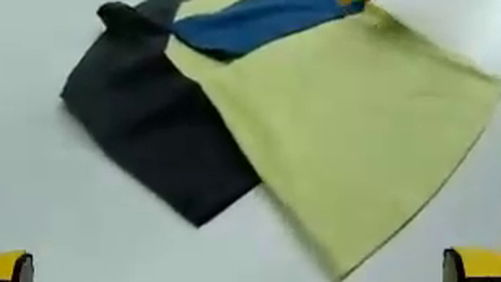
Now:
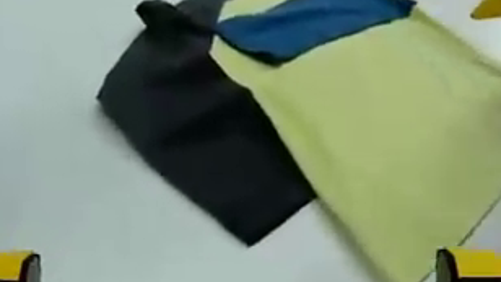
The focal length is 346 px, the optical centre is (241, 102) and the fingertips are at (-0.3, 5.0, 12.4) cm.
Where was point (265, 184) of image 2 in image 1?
[213, 172]
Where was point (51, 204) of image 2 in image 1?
[20, 201]
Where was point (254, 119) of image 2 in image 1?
[204, 112]
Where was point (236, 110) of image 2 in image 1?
[187, 103]
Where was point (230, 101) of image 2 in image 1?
[182, 96]
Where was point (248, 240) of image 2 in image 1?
[197, 223]
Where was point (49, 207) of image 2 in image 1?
[19, 204]
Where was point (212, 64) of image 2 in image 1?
[166, 62]
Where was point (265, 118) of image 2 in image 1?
[214, 110]
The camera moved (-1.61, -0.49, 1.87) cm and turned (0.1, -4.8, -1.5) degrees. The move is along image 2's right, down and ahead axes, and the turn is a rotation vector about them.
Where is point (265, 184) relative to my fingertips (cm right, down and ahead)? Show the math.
In image 1: (213, 172)
Lens distortion: small
With the camera's turn undone = (213, 172) rotated by (-0.1, 4.8, 1.5) degrees = (240, 172)
Disparity in x = 240 - 265 = -25 px
Pixels from centre = 240 - 241 = -1 px
Depth = (focal length · move right - pixels from centre · move ahead) / disparity = (346 · (-1.61) - (-1) · 1.87) / (-25) = (-557.06 - (-1.87)) / (-25) = -555.19 / (-25) = 22.2 cm
Right of the camera = (x - centre x) · depth / focal length = (265 - 241) · 22.2 / 346 = 1.5 cm
Down from the camera = (y - centre y) · depth / focal length = (184 - 102) · 22.2 / 346 = 5.3 cm
From the fingertips = (right, down, depth) - fingertips = (1.5, 5.3, 22.2) - (-0.3, 5.0, 12.4) = (1.8, 0.3, 9.8) cm
Between the fingers? no
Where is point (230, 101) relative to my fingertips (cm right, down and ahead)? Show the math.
In image 1: (182, 96)
Lens distortion: small
With the camera's turn undone = (182, 96) rotated by (-0.1, 4.8, 1.5) degrees = (212, 96)
Disparity in x = 212 - 230 = -18 px
Pixels from centre = 212 - 241 = -29 px
Depth = (focal length · move right - pixels from centre · move ahead) / disparity = (346 · (-1.61) - (-29) · 1.87) / (-18) = (-557.06 - (-54.23)) / (-18) = -502.83 / (-18) = 27.9 cm
Right of the camera = (x - centre x) · depth / focal length = (230 - 241) · 27.9 / 346 = -0.9 cm
Down from the camera = (y - centre y) · depth / focal length = (101 - 102) · 27.9 / 346 = -0.1 cm
From the fingertips = (right, down, depth) - fingertips = (-0.9, -0.1, 27.9) - (-0.3, 5.0, 12.4) = (-0.6, -5.1, 15.5) cm
Between the fingers? no
